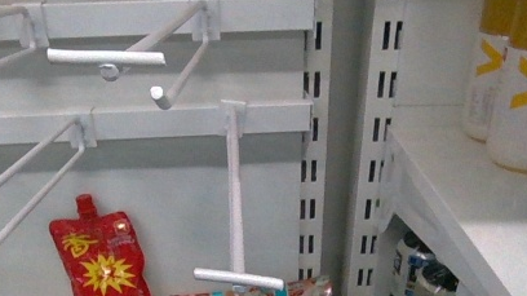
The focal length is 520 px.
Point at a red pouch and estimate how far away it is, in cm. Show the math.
Pixel: (101, 252)
Edges: (68, 277), (142, 251)
Size in the image = √((142 − 68)² + (277 − 251)²) = 78 px
Actual size ≈ 8.9 cm
Depth = focal length × actual size ÷ size in the image = 520 × 8.9 ÷ 78 = 59.3 cm
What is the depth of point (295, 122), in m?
0.520
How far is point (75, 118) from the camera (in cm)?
48.5
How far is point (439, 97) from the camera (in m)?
0.548
